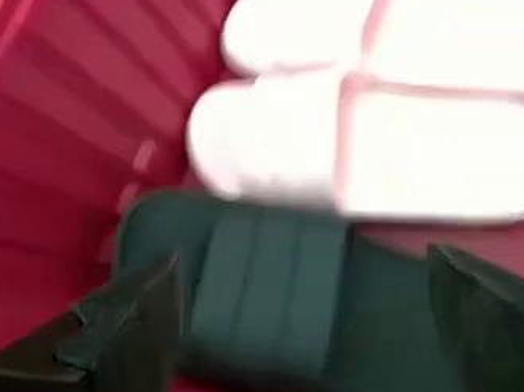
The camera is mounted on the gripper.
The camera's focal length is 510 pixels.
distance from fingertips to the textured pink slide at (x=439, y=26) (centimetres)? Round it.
28 cm.

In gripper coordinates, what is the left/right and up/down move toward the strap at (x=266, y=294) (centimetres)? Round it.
Left: 1 cm, then down: 9 cm.

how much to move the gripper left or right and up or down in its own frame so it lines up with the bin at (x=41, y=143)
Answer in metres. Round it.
Left: 0.12 m, then down: 0.02 m.

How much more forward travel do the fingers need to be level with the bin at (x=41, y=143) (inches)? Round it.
6 in.

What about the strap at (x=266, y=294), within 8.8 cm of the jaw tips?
No.

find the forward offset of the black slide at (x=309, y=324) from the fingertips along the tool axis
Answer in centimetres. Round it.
11 cm.

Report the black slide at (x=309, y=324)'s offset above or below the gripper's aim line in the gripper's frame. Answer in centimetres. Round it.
Down: 10 cm.

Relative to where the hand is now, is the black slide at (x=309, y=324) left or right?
Right.

